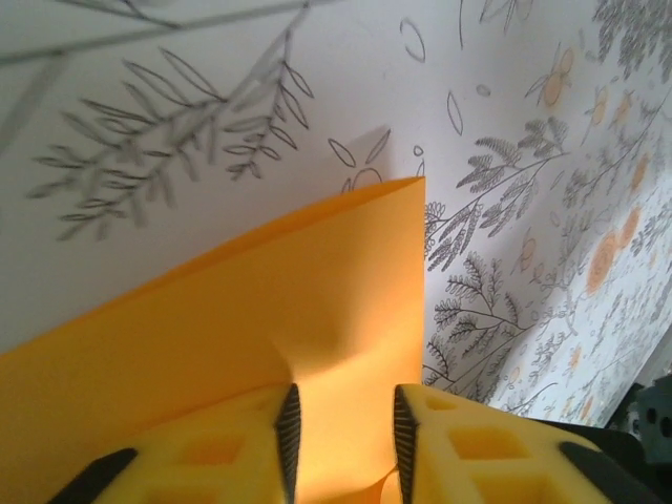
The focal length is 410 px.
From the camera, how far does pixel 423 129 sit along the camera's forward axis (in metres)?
0.102

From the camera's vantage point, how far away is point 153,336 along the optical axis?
7.0 centimetres

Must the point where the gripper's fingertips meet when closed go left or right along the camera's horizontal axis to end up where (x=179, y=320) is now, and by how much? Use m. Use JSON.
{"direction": "left", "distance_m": 0.030}

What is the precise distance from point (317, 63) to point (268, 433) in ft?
0.220

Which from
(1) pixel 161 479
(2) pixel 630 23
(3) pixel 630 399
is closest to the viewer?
(1) pixel 161 479

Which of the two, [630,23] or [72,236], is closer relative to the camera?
[72,236]

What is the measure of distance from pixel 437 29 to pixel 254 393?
9.1 centimetres

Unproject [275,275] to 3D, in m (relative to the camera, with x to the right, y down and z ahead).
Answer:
(-0.013, 0.005, 0.083)

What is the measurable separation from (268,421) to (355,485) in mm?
72

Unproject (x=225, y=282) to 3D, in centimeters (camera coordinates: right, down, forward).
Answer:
(-2.1, 0.6, 7.6)

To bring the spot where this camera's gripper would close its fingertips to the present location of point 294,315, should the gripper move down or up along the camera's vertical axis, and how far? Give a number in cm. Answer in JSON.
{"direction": "up", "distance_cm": 2.1}

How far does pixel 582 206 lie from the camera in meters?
0.189

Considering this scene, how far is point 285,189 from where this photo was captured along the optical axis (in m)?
0.080

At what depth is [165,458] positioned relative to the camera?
62 millimetres

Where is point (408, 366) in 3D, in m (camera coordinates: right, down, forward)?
(0.021, 0.035, 0.126)

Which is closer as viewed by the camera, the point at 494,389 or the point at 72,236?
the point at 72,236

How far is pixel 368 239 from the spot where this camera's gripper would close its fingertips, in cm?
3.8

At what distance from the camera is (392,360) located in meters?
0.118

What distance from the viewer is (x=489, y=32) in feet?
0.352

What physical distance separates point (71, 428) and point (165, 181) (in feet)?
0.141

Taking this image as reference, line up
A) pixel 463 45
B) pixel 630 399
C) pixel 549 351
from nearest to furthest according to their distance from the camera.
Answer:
pixel 463 45
pixel 549 351
pixel 630 399

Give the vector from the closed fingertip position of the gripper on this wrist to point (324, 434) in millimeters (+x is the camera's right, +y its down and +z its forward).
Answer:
(-6, 14, 16)

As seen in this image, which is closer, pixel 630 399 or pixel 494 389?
pixel 494 389

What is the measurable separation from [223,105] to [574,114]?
14.4cm

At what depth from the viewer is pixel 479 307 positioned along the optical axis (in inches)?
5.93

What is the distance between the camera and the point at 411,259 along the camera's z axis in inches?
4.35
